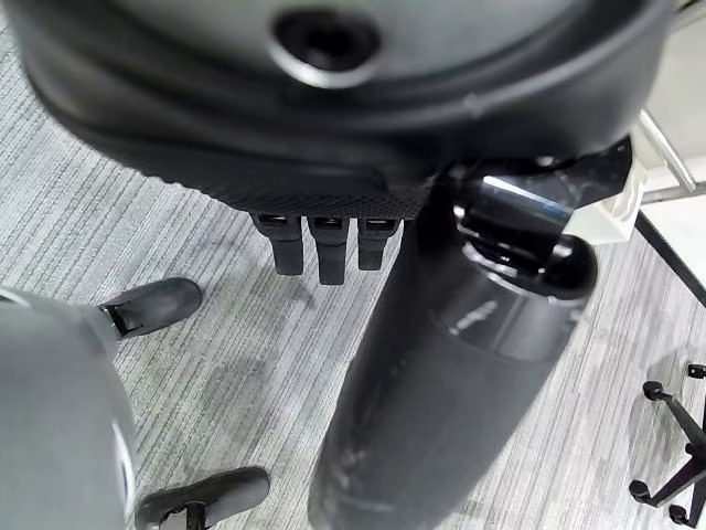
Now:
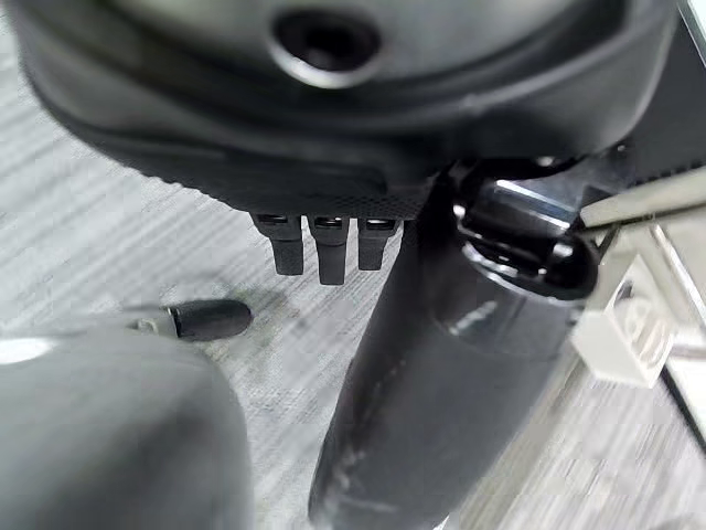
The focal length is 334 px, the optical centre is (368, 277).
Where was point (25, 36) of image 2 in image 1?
on the gripper
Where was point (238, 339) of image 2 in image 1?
[204, 319]
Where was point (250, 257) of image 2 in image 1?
[184, 234]
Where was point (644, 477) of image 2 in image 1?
[637, 323]
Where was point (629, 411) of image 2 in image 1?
[612, 267]
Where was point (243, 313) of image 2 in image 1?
[194, 293]
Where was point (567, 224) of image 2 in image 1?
on the gripper
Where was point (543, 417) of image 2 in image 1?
hidden
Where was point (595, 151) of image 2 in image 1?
on the gripper
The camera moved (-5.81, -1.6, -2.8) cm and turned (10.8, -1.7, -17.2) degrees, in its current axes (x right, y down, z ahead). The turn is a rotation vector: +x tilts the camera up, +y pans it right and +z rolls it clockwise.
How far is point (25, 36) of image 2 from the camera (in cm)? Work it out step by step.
In image 1: it moves with the camera, so can't triangulate
Depth ≈ 4.6 cm
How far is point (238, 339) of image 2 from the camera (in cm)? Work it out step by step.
In image 1: (204, 319)
Lens distortion: small
Without the rotation = (204, 319) rotated by (-10.8, 1.7, 17.2) degrees = (197, 332)
Shift in x = 197 - 238 = -41 px
Pixels from centre = 197 - 368 = -171 px
Depth = (focal length · move right - pixels from centre · move ahead) / shift = (334 · (-5.81) - (-171) · (-2.8)) / (-41) = (-1940.54 - 478.8) / (-41) = -2419.34 / (-41) = 59.0 cm
